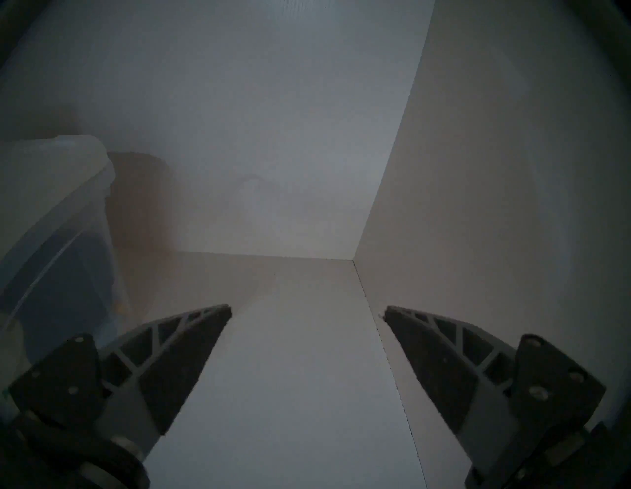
the spot at (315, 217) or the spot at (334, 422) in front:
spot at (334, 422)
deeper object, the spot at (375, 436) vs the spot at (361, 362):
spot at (361, 362)
true distance the spot at (358, 241) to the spot at (361, 362) (centimeters):
23.0
d_depth(the spot at (358, 241), the spot at (478, 252)) (centimeters):
27.4
depth reading for the spot at (288, 473) (centimeters):
20.7
